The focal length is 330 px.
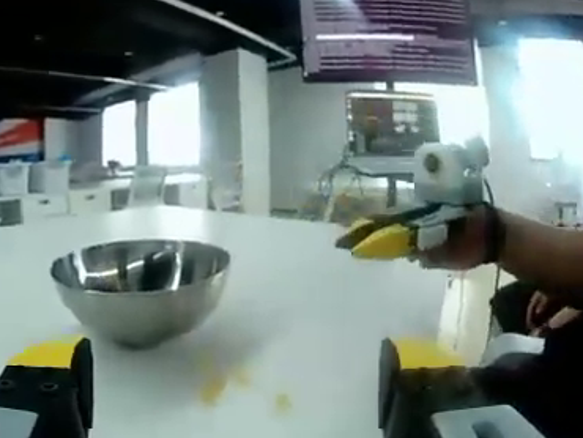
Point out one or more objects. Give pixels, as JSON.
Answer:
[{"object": "bowl", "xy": [139, 287]}]

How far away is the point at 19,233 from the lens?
0.74 m

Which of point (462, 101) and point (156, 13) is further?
point (462, 101)

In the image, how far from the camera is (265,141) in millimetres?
4870

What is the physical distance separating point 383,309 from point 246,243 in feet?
1.42

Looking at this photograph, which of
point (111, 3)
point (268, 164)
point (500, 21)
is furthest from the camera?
point (268, 164)

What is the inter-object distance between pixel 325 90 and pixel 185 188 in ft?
9.01

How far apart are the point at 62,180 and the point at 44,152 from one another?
4.07m

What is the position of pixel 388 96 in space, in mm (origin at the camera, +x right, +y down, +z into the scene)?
(336, -394, 1033)

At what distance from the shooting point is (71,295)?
24.3 centimetres

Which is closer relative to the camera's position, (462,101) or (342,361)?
(342,361)

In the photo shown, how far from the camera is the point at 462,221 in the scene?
0.32 metres

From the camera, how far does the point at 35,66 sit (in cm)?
356.5

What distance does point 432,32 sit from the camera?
89.7cm

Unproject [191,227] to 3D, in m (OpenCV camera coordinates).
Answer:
(-0.293, 0.028, 0.953)

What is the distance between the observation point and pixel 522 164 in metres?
3.67

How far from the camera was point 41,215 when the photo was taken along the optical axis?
195.7 cm

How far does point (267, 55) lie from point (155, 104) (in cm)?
203.7
